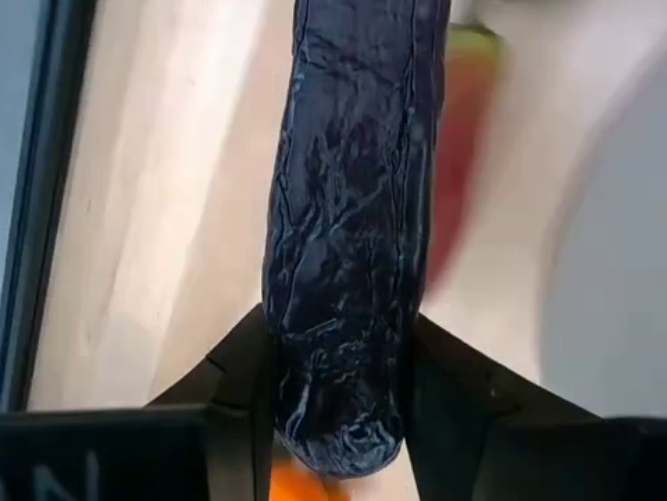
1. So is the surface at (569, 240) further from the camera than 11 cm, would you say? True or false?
true
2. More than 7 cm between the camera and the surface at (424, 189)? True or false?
true
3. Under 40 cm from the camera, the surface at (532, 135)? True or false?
true
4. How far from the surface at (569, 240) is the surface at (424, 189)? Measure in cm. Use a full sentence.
The 3D distance between the surface at (424, 189) and the surface at (569, 240) comes to 17.0 cm.
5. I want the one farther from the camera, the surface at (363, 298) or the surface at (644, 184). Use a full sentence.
Between the surface at (363, 298) and the surface at (644, 184), the one lying at greater depth is the surface at (644, 184).
